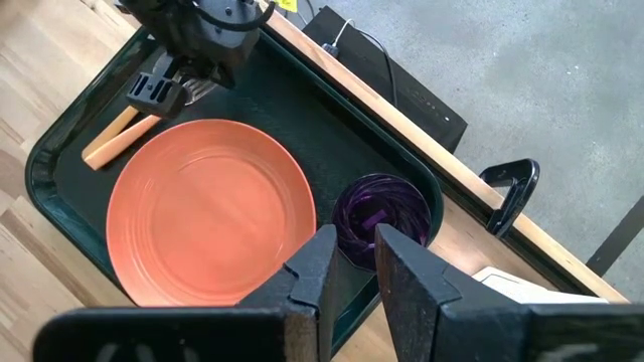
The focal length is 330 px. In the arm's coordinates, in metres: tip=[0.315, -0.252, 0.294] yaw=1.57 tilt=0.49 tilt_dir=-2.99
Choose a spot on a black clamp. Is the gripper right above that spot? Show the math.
Black clamp: at (515, 174)
Going straight down, the gripper lands at: (355, 225)
Offset right in the image ≈ 0.194 m
Offset up in the image ≈ 0.062 m
Image right, in the arm's axes = (cos(yaw), sin(yaw)) = (cos(1.57), sin(1.57)) = (0.001, 1.000)
Image up, in the arm's axes = (-sin(yaw), cos(yaw)) = (-1.000, 0.001)
Move = offset right × image right + offset up × image up = 0.194 × (0.001, 1.000) + 0.062 × (-1.000, 0.001) = (-0.062, 0.194) m
New position = tip + move = (0.315, -0.252) + (-0.062, 0.194) = (0.253, -0.058) m
Distance to move = √((-0.062)² + 0.194²) = 0.204 m
Lined up (within 0.02 m)? 0.204 ≥ 0.02, so no
